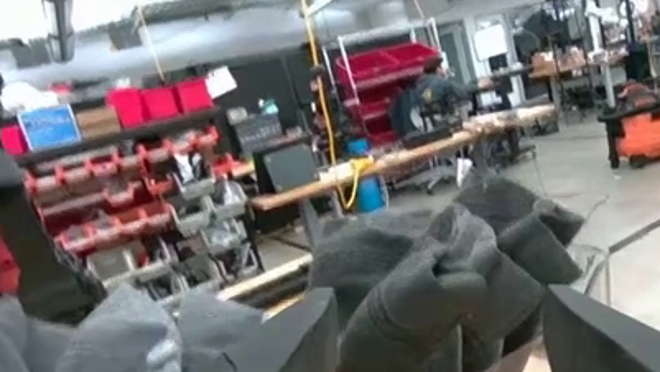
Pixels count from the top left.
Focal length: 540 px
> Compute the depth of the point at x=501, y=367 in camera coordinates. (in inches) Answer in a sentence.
It's roughly 12.4in from the lens.
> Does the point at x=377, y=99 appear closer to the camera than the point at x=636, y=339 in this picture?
no
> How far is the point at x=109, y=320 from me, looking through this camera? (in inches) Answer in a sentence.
I'd say 12.4in.
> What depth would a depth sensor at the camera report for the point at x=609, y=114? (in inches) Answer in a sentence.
The point at x=609, y=114 sits about 173.5in away.
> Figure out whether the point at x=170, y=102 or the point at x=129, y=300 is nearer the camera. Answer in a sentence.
The closer one is the point at x=129, y=300.
